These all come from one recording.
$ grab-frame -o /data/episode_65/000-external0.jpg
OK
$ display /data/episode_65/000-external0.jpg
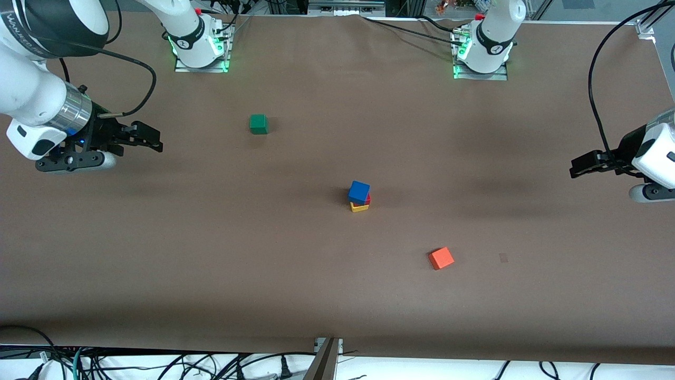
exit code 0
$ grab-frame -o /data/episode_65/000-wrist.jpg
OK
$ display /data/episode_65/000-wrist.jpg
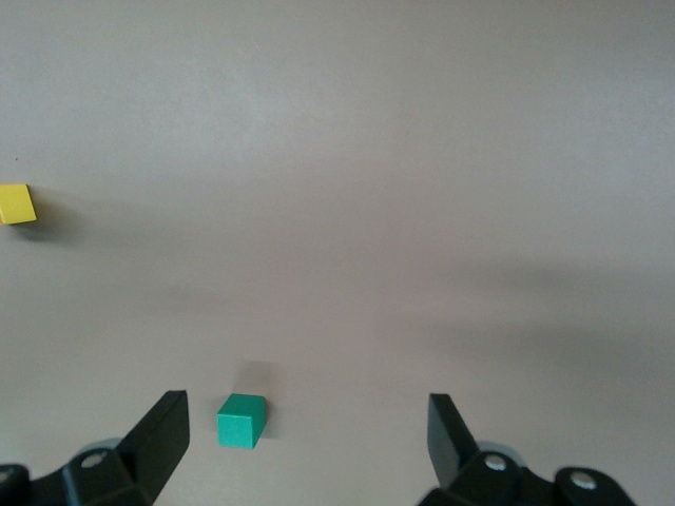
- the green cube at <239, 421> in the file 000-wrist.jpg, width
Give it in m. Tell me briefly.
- Edge to edge, the green cube at <239, 421> in the file 000-wrist.jpg spans 0.069 metres.
